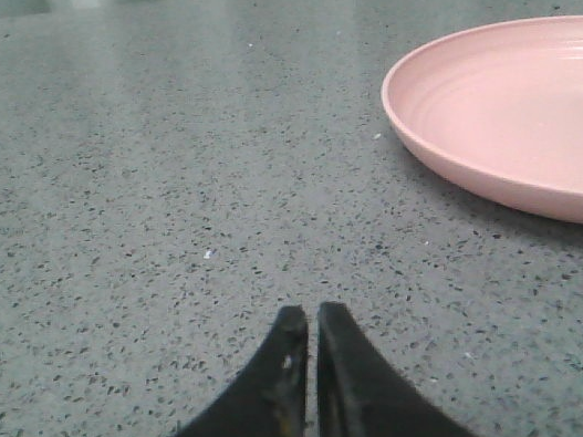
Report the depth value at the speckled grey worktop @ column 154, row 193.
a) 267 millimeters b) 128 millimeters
a
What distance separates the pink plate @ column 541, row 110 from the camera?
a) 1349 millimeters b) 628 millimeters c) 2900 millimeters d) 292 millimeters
d
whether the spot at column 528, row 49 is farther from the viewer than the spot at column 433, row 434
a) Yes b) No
a
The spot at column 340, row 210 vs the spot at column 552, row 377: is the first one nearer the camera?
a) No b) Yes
a
